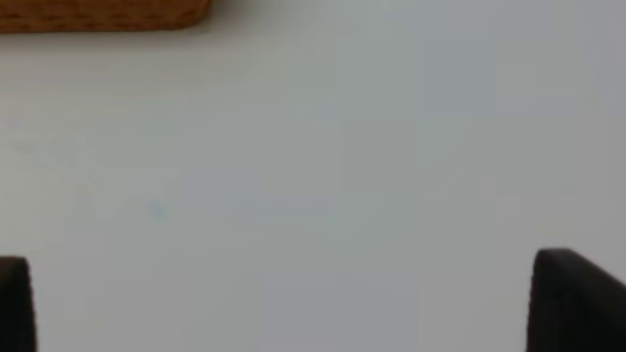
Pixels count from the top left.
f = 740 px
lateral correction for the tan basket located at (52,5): Left.
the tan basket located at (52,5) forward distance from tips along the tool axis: 38.7 centimetres.
